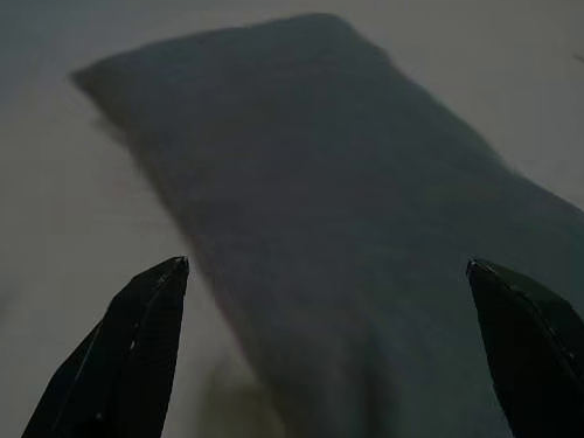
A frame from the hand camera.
Which is closer to the camera if you compare point column 336, row 151 and point column 151, row 376? Point column 151, row 376.
Which is closer to the camera if you compare point column 125, row 199 and point column 370, row 362? Point column 370, row 362.
Which is closer to the camera if you compare point column 210, row 143 and point column 211, row 68? Point column 210, row 143.
What distance is point column 550, row 306 from the camera at? 8.6 centimetres.
